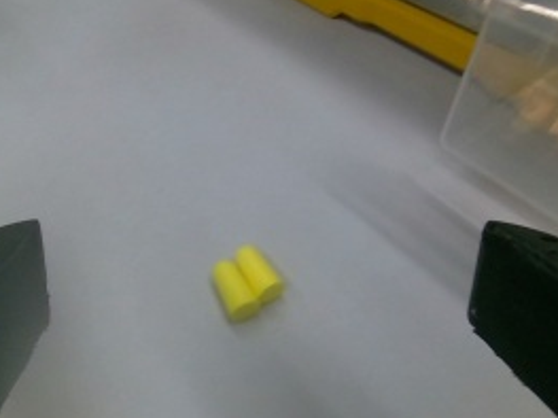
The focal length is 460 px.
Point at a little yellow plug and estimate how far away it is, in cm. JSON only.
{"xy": [236, 295], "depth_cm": 17.3}
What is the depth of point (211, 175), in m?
0.23
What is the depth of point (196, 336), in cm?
17.5
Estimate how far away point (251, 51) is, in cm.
29.4
